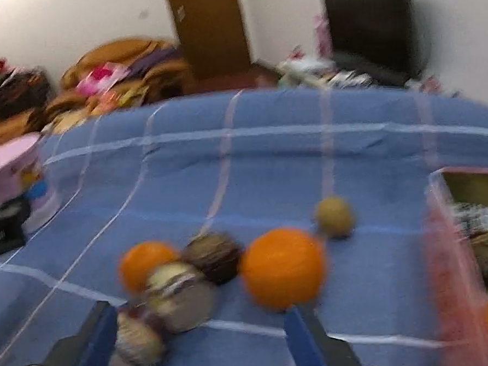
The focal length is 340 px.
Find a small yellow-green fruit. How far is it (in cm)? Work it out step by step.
Pixel: (333, 215)
Edges: (335, 195), (335, 239)
Size in the image = 239 - 195 = 44 px
Physical size ~ 2.9 cm
Distance from the camera = focal length * physical size / size in the image = 340 * 2.9 / 44 = 22.4 cm
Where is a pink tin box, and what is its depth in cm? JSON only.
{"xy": [463, 281], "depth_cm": 11.5}
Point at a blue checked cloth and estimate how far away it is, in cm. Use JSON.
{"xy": [222, 182], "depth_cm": 28.8}
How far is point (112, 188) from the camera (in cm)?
33.8
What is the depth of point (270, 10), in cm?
293.2
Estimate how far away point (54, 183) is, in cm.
39.2
